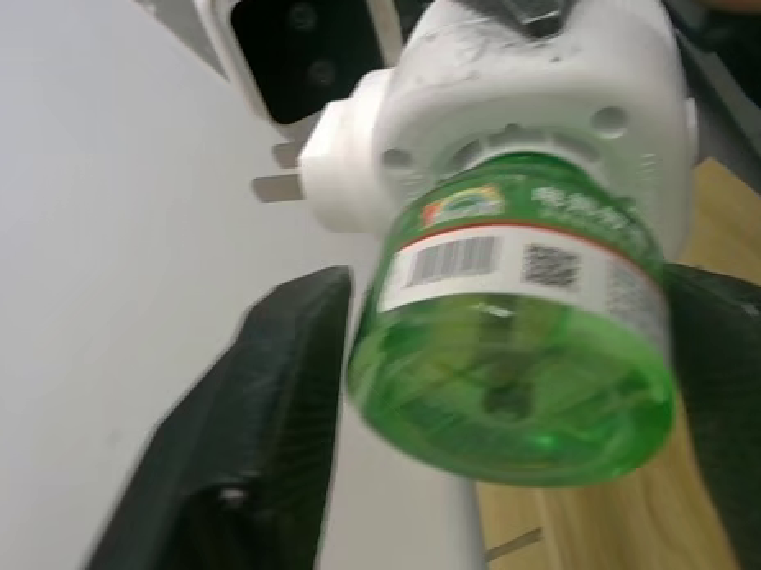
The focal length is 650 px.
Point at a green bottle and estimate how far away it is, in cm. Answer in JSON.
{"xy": [509, 362], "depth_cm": 8.1}
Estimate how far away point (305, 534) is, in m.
0.069
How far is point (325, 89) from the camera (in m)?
0.184
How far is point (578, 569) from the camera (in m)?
0.410
